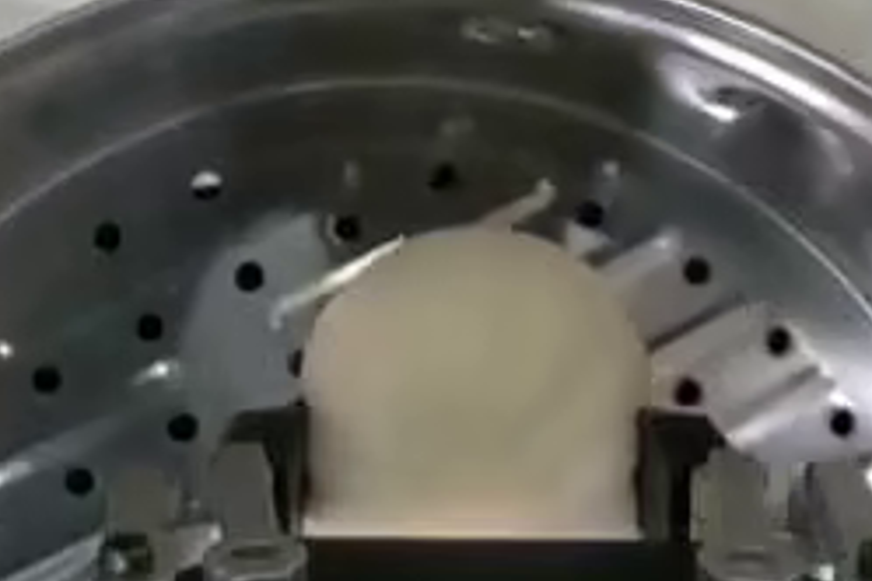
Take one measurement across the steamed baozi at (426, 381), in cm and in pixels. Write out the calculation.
Actual size: about 6.9 cm
Endpoints: (302, 381), (649, 381)
Size in pixels = 649 - 302 = 347 px
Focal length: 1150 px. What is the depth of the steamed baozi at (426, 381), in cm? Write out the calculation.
Depth = focal length * actual size / size in pixels = 1150 * 6.9 / 347 = 22.9 cm
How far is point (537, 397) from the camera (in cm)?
22.1
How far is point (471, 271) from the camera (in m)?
0.229
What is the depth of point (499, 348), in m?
0.224
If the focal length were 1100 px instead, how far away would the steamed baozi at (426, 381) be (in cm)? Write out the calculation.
Depth = focal length * actual size / size in pixels = 1100 * 6.9 / 347 = 21.9 cm
